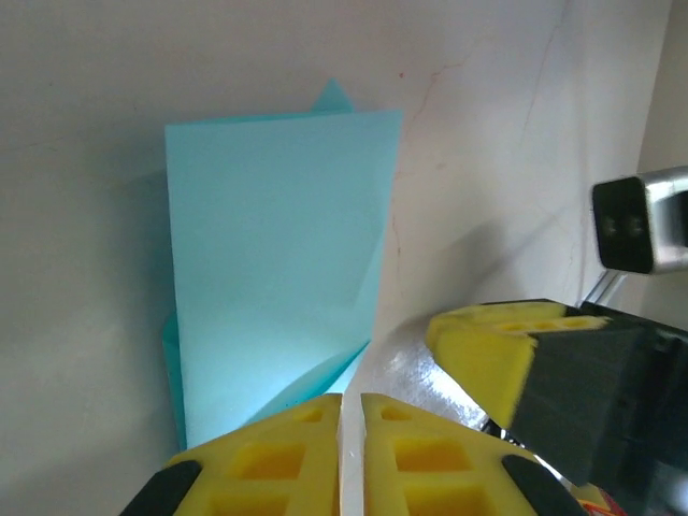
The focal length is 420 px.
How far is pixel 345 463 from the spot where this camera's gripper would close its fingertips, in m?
0.133

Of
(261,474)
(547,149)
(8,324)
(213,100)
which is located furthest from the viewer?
(547,149)

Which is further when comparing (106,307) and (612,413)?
(612,413)

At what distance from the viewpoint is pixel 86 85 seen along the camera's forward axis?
3.68 inches

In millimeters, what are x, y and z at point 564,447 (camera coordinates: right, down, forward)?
(78, 67, 148)

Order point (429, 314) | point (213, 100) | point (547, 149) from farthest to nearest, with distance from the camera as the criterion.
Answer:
point (547, 149) > point (429, 314) > point (213, 100)

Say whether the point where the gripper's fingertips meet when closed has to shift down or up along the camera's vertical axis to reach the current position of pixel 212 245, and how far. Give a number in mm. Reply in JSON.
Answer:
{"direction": "up", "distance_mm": 38}

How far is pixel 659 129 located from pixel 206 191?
1.966 ft

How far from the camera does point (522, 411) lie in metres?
0.149

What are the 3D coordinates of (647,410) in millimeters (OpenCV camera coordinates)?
(110, 55, 151)

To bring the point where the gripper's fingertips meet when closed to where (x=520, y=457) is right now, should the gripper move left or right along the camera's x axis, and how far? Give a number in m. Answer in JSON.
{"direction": "right", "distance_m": 0.025}

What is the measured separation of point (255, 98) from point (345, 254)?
69 mm

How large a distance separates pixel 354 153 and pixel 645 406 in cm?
14.1

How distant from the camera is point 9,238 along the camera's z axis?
0.297 feet

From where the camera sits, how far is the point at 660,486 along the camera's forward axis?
14.4 centimetres

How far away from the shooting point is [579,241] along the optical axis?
400mm

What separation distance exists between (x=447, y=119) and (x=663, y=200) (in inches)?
3.67

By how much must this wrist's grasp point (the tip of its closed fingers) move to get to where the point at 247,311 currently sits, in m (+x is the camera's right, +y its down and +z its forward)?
(-0.034, -0.017, 0.047)

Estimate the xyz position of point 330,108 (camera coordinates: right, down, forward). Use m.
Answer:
(-0.005, -0.051, 0.144)

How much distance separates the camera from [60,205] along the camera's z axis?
3.77 inches

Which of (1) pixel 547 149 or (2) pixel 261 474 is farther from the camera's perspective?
(1) pixel 547 149

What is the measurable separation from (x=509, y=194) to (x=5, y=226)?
247 millimetres

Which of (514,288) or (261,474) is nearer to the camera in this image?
(261,474)

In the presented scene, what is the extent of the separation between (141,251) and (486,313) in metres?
0.149

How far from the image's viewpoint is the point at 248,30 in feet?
0.383

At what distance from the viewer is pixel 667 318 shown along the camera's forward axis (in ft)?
2.001

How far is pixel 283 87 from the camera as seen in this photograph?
12.9 cm
